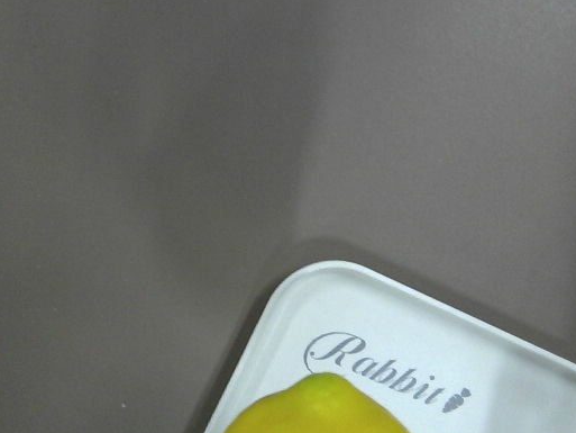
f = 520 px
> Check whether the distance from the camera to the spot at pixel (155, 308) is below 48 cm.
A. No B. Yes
B. Yes
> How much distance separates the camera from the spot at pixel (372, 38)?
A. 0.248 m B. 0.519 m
A. 0.248 m
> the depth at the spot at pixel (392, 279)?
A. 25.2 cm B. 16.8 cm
A. 25.2 cm
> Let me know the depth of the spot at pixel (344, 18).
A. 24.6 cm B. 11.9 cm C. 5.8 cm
A. 24.6 cm
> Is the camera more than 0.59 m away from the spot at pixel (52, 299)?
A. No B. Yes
A. No
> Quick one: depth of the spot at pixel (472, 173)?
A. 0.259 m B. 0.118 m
A. 0.259 m
